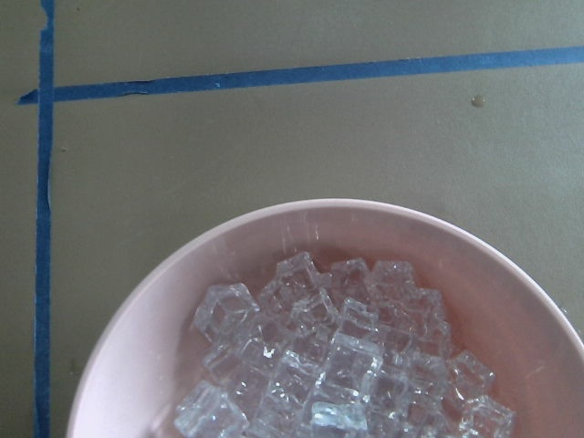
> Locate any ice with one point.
(328, 366)
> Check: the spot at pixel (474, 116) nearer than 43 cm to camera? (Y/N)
Y
